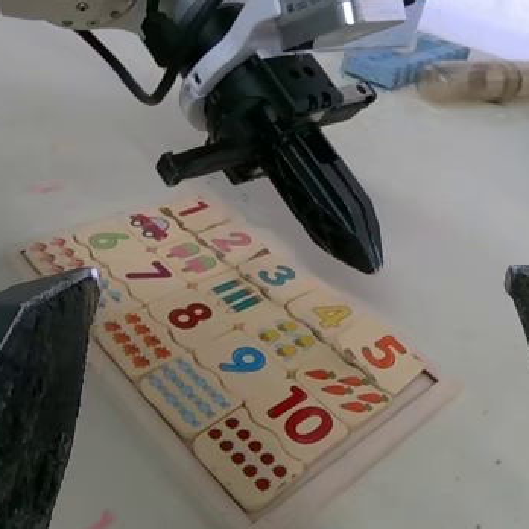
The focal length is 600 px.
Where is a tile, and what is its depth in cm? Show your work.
Pixel: (240, 453)
Opposite edges: (216, 422), (278, 493)
Span in pixels = sqrt((278 - 216)^2 + (493 - 422)^2) = 94 px
Physical span: about 3.6 cm
Distance from the camera = focal length * physical span / span in pixels = 600 * 3.6 / 94 = 23.0 cm
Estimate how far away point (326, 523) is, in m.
0.211
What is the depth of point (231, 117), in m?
0.268
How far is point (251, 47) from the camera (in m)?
0.259
